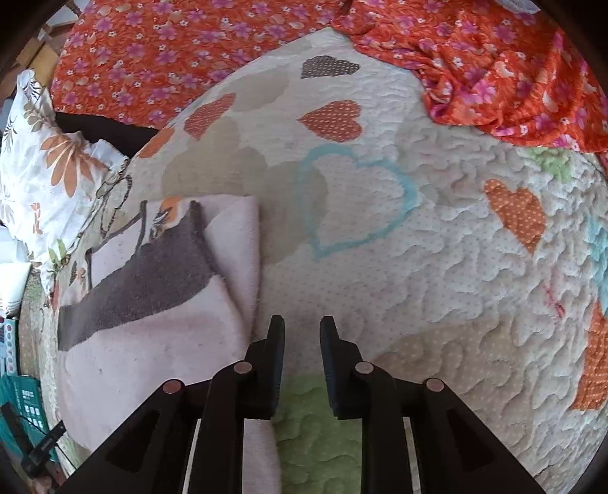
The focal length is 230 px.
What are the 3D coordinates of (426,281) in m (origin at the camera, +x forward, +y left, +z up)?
(0.121, -0.073, -0.012)

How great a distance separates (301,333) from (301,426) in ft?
0.20

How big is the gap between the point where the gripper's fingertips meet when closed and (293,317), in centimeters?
1.2

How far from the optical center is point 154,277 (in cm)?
16.5

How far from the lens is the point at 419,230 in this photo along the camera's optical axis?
0.432ft

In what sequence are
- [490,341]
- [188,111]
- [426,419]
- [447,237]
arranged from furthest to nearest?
1. [188,111]
2. [447,237]
3. [490,341]
4. [426,419]

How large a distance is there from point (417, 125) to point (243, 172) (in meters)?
0.16

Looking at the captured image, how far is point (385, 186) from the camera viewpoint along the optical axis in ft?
0.49

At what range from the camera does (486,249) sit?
0.11 meters

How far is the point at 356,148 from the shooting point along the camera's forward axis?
0.17 meters

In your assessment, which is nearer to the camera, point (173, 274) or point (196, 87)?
point (173, 274)

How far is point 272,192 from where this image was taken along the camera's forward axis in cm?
17.6

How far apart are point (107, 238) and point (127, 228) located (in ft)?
0.19

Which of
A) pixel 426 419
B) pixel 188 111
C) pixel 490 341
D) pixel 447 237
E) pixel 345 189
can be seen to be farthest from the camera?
pixel 188 111

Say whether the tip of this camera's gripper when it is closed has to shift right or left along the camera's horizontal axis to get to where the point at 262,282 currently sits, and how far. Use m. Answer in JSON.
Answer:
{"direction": "left", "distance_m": 0.027}

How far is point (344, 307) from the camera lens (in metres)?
0.13

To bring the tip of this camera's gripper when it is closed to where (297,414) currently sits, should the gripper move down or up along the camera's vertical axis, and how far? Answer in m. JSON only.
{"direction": "down", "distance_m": 0.055}

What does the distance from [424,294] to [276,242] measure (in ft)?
0.34

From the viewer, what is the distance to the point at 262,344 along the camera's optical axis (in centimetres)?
9.3

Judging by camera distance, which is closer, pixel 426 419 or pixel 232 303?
pixel 426 419

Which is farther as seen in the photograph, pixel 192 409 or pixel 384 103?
pixel 384 103

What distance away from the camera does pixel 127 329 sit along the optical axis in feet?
0.48

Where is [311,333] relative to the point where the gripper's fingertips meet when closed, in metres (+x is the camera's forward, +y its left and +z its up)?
(0.004, -0.005, -0.007)

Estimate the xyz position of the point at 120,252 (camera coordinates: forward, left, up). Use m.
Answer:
(0.214, 0.211, 0.010)

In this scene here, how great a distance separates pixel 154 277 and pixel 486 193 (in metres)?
0.26

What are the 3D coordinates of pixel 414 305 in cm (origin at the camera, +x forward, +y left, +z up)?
(11.9, -6.5, -2.6)
